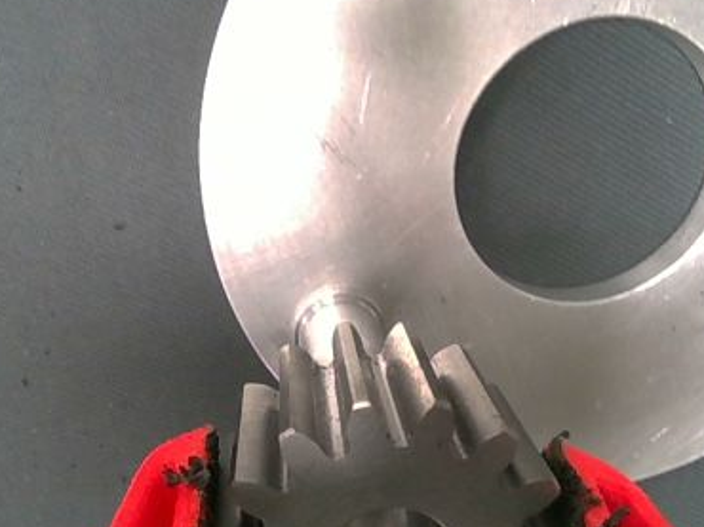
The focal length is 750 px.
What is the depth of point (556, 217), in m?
0.14
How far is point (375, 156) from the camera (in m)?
0.13
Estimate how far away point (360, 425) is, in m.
0.08
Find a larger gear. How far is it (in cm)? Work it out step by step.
Pixel: (391, 484)
Edge pixels: (225, 504), (537, 521)
Span in the image = sqrt((537 - 225)^2 + (521 - 504)^2) = 312 px
True span: about 3.6 cm
Distance = focal length * true span / span in the image = 750 * 3.6 / 312 = 8.7 cm
